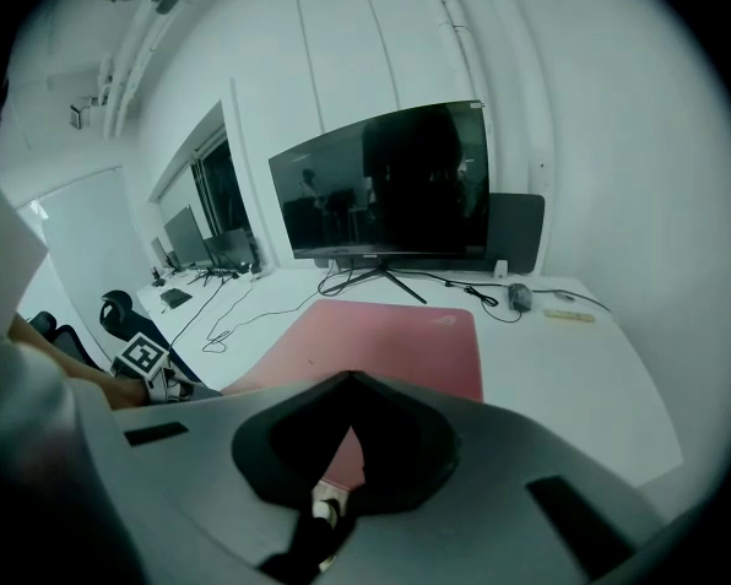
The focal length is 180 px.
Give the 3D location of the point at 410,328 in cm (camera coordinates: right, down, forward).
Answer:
(10.2, 8.1, 41.7)

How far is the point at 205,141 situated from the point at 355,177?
1525mm

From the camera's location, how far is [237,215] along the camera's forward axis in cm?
132.8

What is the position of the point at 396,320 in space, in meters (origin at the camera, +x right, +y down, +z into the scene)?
(0.076, 0.068, 0.445)

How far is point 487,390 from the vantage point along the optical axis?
0.854 ft

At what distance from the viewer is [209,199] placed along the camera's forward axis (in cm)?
119.4

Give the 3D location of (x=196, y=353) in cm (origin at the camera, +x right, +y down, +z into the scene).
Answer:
(-49.6, 19.1, 41.9)

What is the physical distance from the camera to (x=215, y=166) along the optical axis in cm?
108.7

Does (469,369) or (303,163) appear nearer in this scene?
(469,369)

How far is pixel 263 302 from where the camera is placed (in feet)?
2.058

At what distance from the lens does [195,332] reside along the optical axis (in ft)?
1.668

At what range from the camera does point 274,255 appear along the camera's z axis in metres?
0.991

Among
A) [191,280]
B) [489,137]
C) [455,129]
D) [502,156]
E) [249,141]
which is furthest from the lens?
[191,280]

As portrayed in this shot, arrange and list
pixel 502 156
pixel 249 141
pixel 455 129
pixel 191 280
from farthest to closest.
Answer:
1. pixel 191 280
2. pixel 249 141
3. pixel 502 156
4. pixel 455 129

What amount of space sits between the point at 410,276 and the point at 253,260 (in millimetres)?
851

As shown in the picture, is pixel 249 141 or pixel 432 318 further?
pixel 249 141

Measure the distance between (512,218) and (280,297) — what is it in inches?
31.22

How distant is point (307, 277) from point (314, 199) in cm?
34.3

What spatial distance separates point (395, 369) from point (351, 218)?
40.4 centimetres

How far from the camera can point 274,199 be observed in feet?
2.630

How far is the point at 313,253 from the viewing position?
621 mm

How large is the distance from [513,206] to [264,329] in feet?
2.586

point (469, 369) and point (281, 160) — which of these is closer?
point (469, 369)
